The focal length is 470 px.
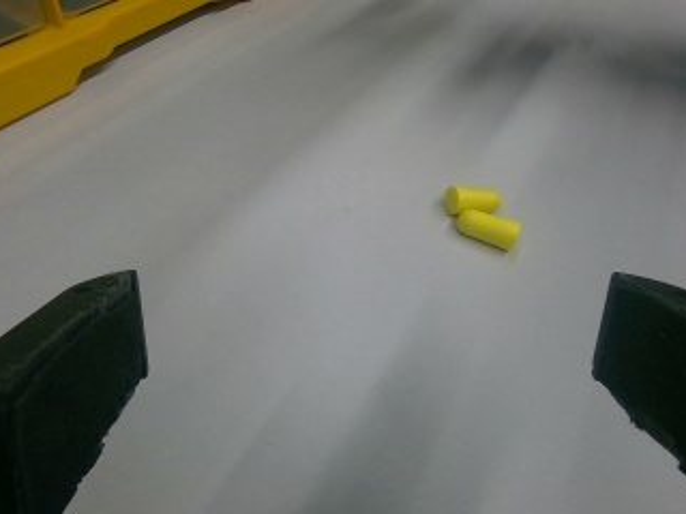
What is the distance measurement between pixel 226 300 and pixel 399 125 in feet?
0.454

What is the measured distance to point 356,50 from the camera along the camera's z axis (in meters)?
0.289

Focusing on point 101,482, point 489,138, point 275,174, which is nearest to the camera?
point 101,482

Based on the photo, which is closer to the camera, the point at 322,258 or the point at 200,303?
the point at 200,303

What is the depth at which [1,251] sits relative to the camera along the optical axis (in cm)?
16.2

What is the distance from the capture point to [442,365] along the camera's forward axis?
163mm

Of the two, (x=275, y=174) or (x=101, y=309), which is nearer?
(x=101, y=309)

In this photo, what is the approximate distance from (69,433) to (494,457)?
0.411ft

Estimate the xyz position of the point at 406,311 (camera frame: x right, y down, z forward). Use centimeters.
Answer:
(2.3, 2.0, 17.4)

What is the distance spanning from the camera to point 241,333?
158mm

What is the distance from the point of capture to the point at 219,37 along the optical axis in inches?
10.78

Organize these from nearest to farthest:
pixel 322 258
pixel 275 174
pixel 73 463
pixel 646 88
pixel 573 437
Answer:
pixel 73 463, pixel 573 437, pixel 322 258, pixel 275 174, pixel 646 88

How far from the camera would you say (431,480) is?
13.9 cm

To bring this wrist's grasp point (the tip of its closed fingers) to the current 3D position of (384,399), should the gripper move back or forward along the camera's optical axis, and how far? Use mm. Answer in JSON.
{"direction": "forward", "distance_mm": 38}

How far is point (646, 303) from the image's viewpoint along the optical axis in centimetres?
7.6

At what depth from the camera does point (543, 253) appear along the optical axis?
205mm

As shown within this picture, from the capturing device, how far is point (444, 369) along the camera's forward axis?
16.2 centimetres

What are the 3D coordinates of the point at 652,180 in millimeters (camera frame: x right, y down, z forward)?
(165, -41, 252)

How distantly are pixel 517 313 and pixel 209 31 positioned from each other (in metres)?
0.236

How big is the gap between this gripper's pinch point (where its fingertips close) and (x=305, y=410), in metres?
0.055

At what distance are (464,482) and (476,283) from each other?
0.077m

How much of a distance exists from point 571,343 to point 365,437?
0.293 ft

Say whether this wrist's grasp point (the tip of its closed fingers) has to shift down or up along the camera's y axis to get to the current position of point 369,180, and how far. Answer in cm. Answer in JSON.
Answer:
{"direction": "up", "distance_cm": 4.3}

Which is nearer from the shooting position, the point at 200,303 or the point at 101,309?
the point at 101,309

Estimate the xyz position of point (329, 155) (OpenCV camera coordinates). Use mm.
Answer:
(-7, -49, 223)

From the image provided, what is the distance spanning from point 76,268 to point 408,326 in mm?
121

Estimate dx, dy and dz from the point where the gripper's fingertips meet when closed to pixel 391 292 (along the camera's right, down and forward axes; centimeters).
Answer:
(1.2, 0.6, 6.5)
